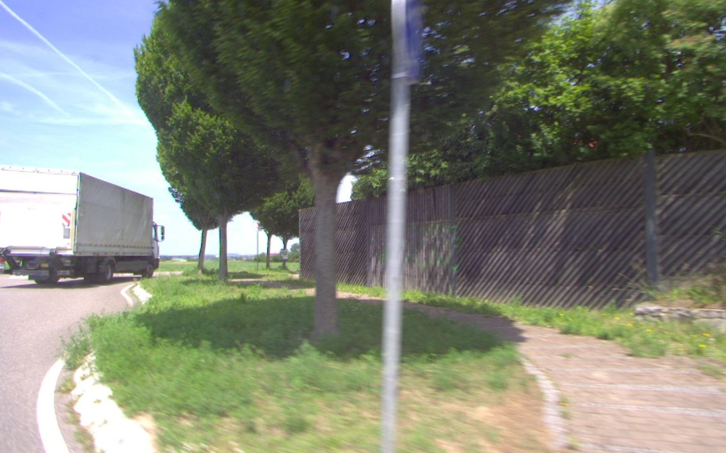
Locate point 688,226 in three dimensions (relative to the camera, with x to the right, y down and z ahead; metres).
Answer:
(5.77, 0.01, 8.52)

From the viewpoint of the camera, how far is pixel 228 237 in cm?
1458

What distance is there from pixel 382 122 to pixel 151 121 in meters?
10.1

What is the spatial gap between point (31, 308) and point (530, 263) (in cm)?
1099

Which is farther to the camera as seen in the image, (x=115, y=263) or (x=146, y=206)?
(x=146, y=206)

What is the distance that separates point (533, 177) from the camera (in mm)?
11057

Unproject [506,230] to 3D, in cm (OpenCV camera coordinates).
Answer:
(342, 10, 1155)

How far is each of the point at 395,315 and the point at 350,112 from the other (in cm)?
483

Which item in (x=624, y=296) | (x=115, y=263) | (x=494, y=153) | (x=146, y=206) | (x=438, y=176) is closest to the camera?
(x=624, y=296)

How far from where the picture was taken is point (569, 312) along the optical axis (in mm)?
9923

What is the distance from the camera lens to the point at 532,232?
11.0 metres

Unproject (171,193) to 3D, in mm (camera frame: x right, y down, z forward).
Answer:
(-8147, -1376, 21366)

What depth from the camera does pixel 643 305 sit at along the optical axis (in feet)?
27.8

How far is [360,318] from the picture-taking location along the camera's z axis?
27.1ft

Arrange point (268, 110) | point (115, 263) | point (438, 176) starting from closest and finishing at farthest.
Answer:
1. point (268, 110)
2. point (438, 176)
3. point (115, 263)

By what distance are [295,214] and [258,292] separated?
63.8ft

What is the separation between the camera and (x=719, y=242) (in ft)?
27.1

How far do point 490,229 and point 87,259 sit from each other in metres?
13.2

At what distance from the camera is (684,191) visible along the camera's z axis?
338 inches

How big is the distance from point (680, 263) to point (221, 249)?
11.4 m

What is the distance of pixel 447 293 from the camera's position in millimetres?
13011

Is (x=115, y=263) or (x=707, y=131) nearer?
(x=707, y=131)

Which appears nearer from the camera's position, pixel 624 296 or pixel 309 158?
pixel 309 158
